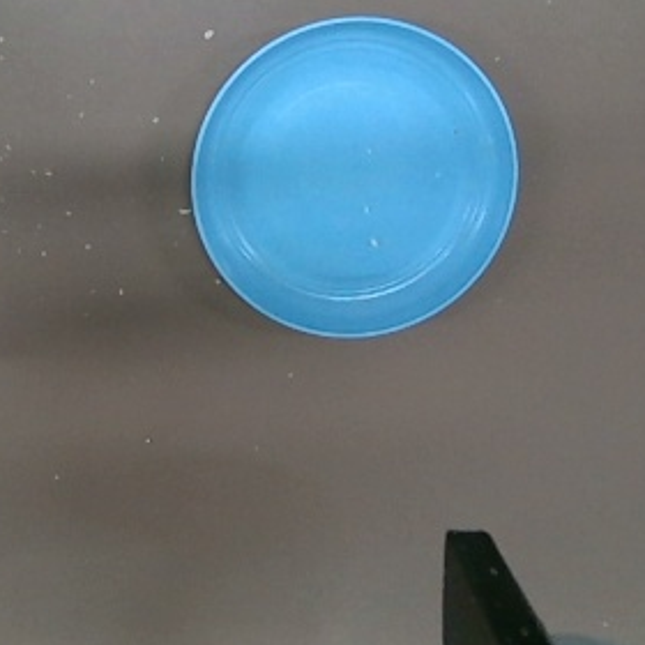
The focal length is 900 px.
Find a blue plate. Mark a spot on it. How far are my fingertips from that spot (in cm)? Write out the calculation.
Where the fingertips would meet: at (184, 549), depth ~ 16.4 cm
Blue plate: at (358, 157), depth ~ 55.8 cm
Forward = object depth - fingertip depth = 55.8 - 16.4 = 39.4 cm
Right of the fingertips ~ 8.4 cm
Down from the fingertips ~ -9.6 cm
Distance = sqrt(forward**2 + right**2 + down**2) = sqrt(39.4**2 + 8.4**2 + (-9.6)**2) = 41.4 cm
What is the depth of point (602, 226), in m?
0.580
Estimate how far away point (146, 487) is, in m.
0.616
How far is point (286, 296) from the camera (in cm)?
57.2
